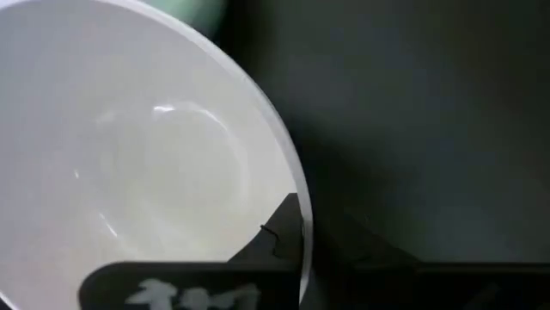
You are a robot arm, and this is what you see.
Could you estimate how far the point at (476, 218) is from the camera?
About 204 mm

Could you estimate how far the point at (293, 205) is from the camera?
About 89 mm

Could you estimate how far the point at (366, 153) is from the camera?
About 225 mm

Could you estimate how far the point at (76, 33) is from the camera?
About 112 mm

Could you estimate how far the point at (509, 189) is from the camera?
About 199 mm

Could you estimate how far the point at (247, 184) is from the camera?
About 136 mm

